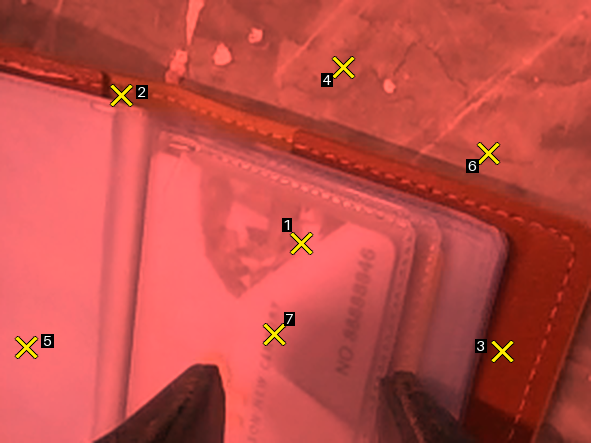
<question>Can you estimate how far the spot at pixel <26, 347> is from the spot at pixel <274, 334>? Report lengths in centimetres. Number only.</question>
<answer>6.4</answer>
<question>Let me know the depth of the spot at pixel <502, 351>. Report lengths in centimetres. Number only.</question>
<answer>14.3</answer>
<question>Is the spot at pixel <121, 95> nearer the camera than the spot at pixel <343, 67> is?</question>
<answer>No.</answer>
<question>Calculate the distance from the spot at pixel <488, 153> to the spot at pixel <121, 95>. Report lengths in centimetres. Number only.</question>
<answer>7.8</answer>
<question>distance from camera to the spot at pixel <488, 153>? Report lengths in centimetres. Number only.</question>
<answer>14.2</answer>
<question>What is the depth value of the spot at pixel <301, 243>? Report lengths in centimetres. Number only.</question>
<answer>15.3</answer>
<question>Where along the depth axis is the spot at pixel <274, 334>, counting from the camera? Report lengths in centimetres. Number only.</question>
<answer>15.9</answer>
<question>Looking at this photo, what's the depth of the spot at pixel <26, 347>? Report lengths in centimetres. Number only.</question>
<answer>19.0</answer>
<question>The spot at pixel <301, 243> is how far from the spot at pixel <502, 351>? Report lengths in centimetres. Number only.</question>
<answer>4.0</answer>
